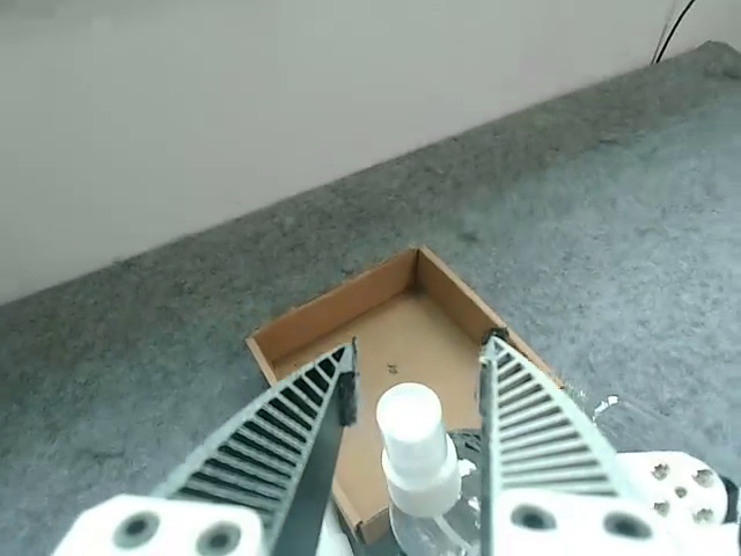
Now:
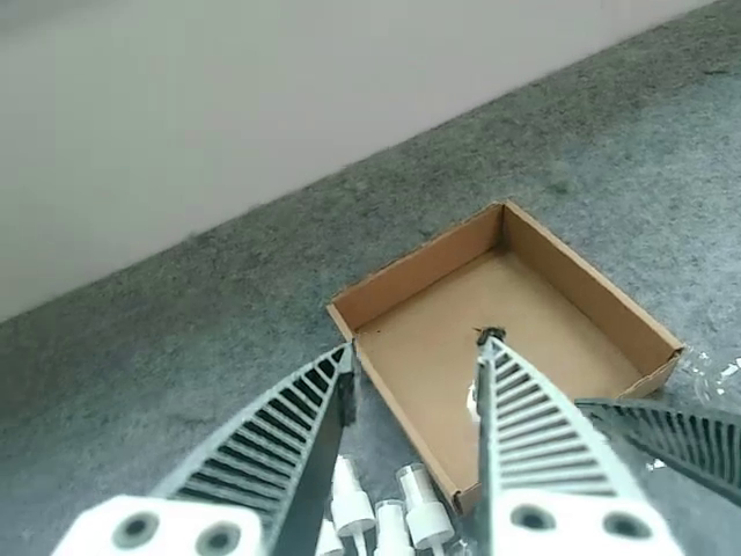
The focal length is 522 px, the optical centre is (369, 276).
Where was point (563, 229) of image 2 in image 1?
[470, 275]
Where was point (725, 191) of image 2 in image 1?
[608, 248]
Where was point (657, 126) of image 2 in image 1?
[557, 186]
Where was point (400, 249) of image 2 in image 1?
[323, 285]
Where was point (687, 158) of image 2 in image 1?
[580, 216]
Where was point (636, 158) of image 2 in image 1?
[538, 213]
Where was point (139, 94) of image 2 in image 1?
[70, 121]
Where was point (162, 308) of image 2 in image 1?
[79, 333]
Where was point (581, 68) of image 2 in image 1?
[496, 128]
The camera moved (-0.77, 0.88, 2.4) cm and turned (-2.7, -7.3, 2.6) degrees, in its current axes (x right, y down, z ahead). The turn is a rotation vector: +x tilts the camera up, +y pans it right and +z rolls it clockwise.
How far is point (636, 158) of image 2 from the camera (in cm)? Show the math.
In image 1: (538, 213)
Lens distortion: small
Corrected for the turn = (538, 213) rotated by (2.7, 7.3, -2.6) degrees = (613, 174)
Shift in x = 613 - 636 = -23 px
Pixels from centre = 613 - 369 = 244 px
Depth = (focal length * move right - pixels from centre * move ahead) / shift = (522 * (-0.77) - 244 * 2.4) / (-23) = (-401.94 - 585.6) / (-23) = -987.54 / (-23) = 42.9 cm
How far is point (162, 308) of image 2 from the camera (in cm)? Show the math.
In image 1: (79, 333)
Lens distortion: small
Corrected for the turn = (79, 333) rotated by (2.7, 7.3, -2.6) degrees = (164, 316)
Shift in y = 316 - 308 = 8 px, too small to triangulate
Depth by eye ~ 44.4 cm
